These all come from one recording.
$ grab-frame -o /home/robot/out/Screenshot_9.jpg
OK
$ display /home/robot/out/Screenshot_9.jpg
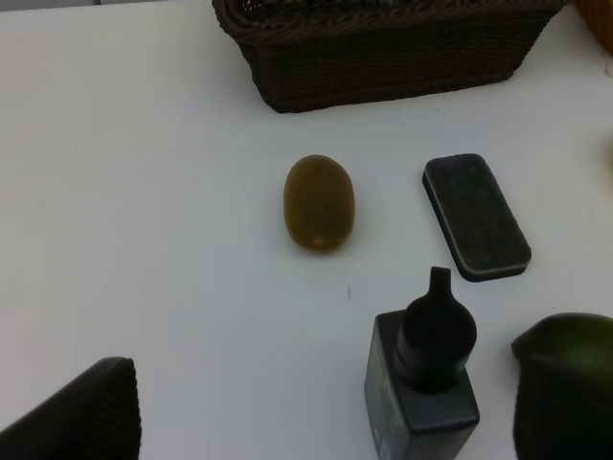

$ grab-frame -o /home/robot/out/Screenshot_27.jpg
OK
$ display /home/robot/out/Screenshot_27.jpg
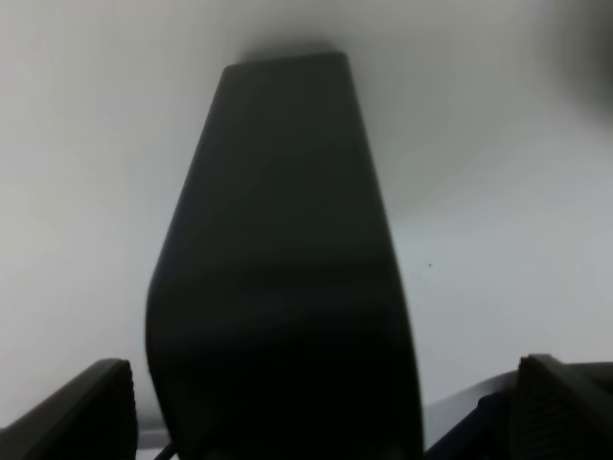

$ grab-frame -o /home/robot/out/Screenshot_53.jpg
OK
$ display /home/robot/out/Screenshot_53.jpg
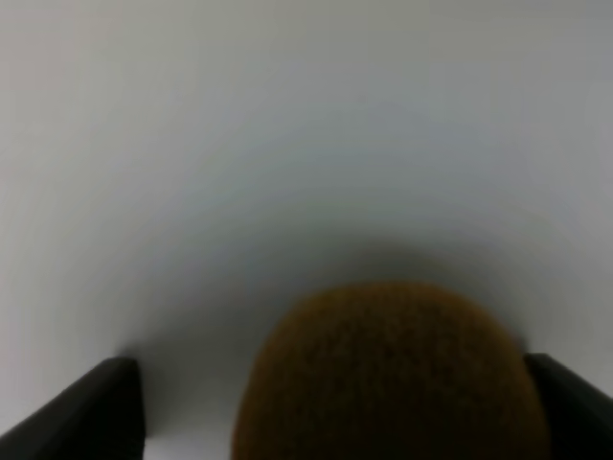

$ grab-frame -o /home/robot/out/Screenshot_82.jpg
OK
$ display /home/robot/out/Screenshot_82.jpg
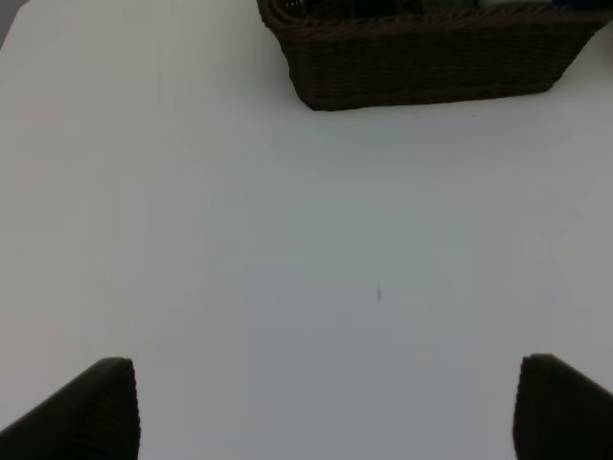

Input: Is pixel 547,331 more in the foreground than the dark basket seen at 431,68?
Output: Yes
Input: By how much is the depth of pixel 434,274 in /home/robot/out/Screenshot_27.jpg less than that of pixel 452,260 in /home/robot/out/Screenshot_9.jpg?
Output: 22.3 cm
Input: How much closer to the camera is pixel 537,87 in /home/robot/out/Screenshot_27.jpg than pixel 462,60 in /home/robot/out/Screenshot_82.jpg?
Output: 30.4 cm
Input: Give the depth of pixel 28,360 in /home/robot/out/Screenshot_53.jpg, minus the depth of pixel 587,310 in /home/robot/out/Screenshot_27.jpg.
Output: -10.0 cm
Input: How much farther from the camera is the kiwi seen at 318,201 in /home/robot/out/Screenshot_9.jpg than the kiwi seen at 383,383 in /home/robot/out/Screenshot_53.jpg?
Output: 32.8 cm
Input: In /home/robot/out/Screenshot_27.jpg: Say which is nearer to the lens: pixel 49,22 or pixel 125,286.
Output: Pixel 49,22
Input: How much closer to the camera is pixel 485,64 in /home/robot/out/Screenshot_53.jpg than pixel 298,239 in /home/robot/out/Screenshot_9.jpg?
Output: 31.6 cm
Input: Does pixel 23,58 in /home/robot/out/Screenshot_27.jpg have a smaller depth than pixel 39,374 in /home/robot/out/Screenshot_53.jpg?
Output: No
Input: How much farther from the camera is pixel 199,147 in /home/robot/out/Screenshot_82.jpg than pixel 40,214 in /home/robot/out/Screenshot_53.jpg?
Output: 38.4 cm
